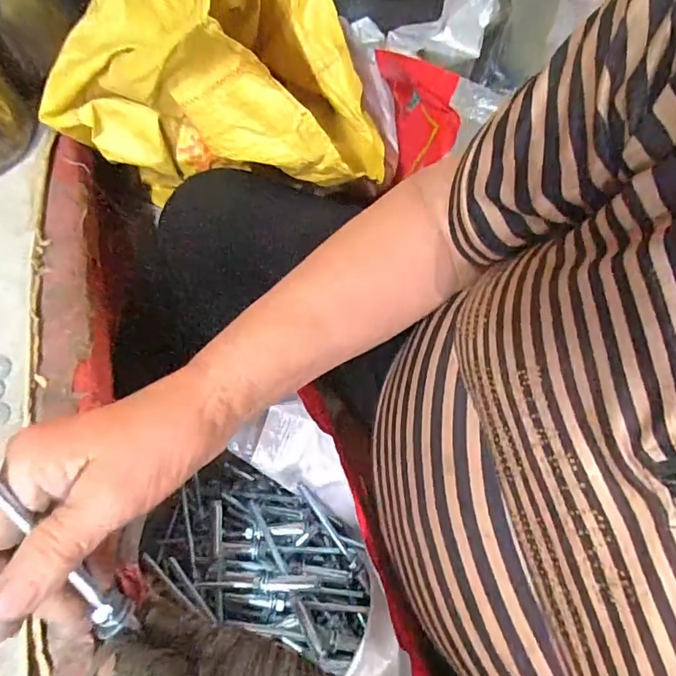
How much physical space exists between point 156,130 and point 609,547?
0.46m

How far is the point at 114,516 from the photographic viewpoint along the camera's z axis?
8.76 inches

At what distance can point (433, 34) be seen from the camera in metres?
0.66

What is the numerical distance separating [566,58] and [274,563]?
0.45 meters

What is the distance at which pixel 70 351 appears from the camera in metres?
0.38

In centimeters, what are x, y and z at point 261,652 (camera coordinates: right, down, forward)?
(-3.5, 14.4, 23.7)

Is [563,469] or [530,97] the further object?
[530,97]

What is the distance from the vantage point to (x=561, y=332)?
20.1cm

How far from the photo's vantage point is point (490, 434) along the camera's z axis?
0.770 ft

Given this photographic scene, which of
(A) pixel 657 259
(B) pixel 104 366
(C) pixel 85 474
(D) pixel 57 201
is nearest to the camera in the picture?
(A) pixel 657 259

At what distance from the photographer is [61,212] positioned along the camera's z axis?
0.42 m

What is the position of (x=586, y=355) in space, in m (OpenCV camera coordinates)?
(0.100, 0.007, 0.192)

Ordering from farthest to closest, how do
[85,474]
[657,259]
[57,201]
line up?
1. [57,201]
2. [85,474]
3. [657,259]

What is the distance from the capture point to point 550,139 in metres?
0.22

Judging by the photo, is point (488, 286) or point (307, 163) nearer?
point (488, 286)

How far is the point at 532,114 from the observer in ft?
0.77

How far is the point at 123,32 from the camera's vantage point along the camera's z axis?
415 mm

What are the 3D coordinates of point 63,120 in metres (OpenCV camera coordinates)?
(-0.244, -0.195, 0.435)

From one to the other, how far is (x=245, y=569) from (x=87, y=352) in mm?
243

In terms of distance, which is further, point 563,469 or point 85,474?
point 85,474

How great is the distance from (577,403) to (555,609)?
3.56 inches

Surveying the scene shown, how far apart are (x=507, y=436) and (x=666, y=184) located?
12.2 centimetres

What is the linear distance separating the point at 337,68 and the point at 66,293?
13.82 inches
